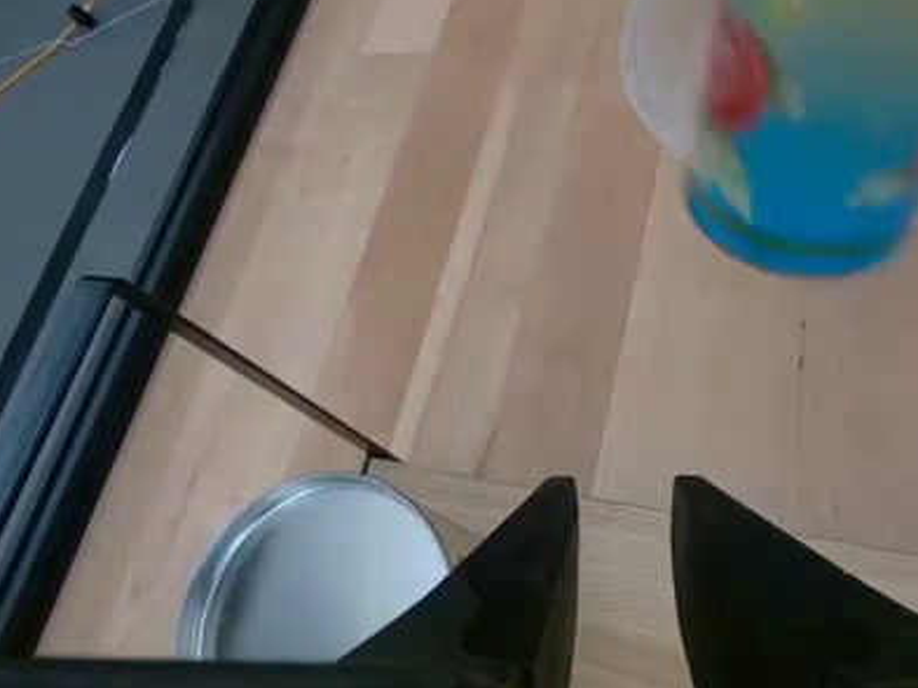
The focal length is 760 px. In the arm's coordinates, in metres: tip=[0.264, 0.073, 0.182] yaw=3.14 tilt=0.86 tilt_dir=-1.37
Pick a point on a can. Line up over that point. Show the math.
Can: pixel (326, 560)
Where the gripper would land: (700, 668)
Error right in the image: about -0.076 m
Error up in the image: about 0.010 m
Image right, in the arm's axes = (cos(yaw), sin(yaw)) = (cos(3.14), sin(3.14)) = (-1.000, 0.002)
Image up, in the arm's axes = (-sin(yaw), cos(yaw)) = (-0.002, -1.000)
Move = error right * image right + error up * image up = -0.076 * (-1.000, 0.002) + 0.010 * (-0.002, -1.000) = (0.076, -0.010) m
Goal = tip + move = (0.264, 0.073) + (0.076, -0.010) = (0.340, 0.063) m
Length of the move = sqrt(0.076^2 + (-0.010)^2) = 0.077 m
Lined up before the move (within 0.02 m)? 0.077 >= 0.02, so no
